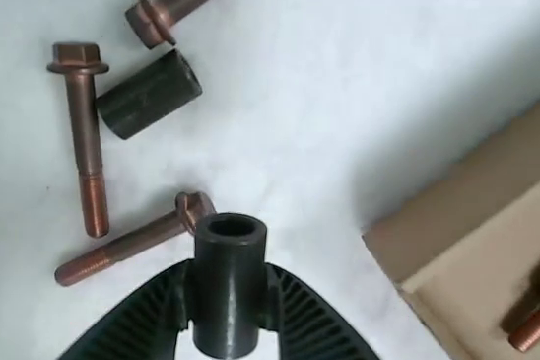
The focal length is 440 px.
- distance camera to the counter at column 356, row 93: 16.1 centimetres
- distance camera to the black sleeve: 11.6 centimetres
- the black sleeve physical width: 2.4 centimetres
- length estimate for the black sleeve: 4.1 centimetres
